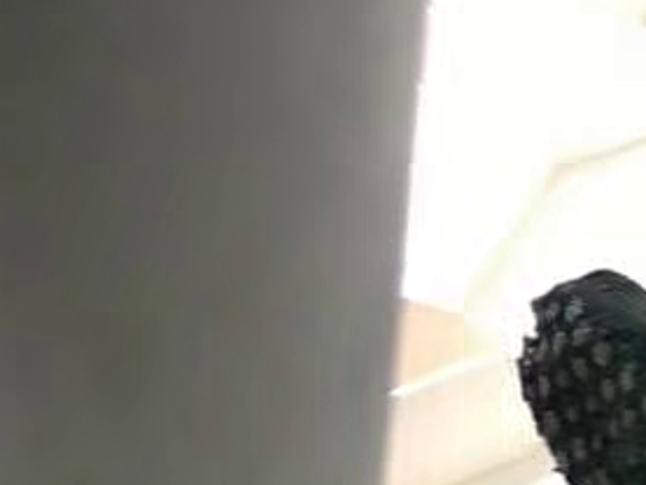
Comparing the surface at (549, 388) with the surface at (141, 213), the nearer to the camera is the surface at (141, 213).
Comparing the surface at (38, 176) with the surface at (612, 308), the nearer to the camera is the surface at (38, 176).
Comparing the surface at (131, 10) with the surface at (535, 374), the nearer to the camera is the surface at (131, 10).
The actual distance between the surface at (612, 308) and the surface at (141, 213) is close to 53 mm.
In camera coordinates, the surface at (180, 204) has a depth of 52 mm.
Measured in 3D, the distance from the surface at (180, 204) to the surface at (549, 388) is 55 mm.
